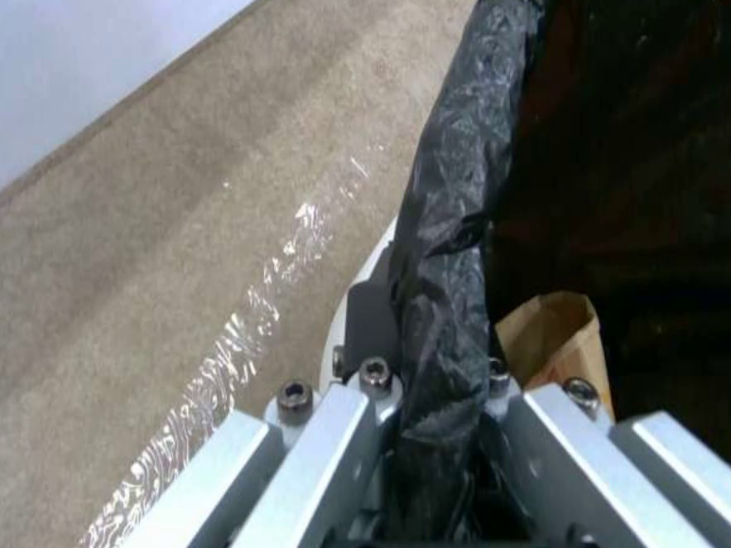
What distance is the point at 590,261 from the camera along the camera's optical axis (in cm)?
22.7

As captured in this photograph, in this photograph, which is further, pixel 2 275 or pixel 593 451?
pixel 2 275

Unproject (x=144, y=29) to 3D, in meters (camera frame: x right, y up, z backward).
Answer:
(-0.241, 0.200, -0.443)

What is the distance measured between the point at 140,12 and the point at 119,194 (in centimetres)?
14.5

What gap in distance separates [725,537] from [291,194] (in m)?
0.464

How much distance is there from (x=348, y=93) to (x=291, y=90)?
0.079 metres

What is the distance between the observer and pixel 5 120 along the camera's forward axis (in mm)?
367

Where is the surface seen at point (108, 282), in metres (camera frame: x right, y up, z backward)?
(-0.255, -0.006, -0.403)

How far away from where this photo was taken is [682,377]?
0.209 metres

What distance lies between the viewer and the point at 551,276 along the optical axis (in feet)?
0.802

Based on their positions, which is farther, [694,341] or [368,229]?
[368,229]

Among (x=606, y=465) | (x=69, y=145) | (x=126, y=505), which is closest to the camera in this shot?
(x=606, y=465)

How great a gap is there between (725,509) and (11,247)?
20.55 inches

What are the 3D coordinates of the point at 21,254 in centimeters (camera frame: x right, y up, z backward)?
(-33.4, 1.4, -39.5)

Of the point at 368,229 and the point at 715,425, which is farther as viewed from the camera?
the point at 368,229

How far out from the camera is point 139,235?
0.428 metres

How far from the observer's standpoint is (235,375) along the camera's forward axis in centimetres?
39.8

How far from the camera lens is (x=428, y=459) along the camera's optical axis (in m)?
0.088

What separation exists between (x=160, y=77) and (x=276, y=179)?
0.563 ft

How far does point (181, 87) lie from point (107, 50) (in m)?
0.098

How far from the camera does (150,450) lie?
14.10 inches

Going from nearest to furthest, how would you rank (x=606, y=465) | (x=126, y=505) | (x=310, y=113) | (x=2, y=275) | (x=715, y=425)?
(x=606, y=465) < (x=715, y=425) < (x=126, y=505) < (x=2, y=275) < (x=310, y=113)

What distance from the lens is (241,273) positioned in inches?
17.25
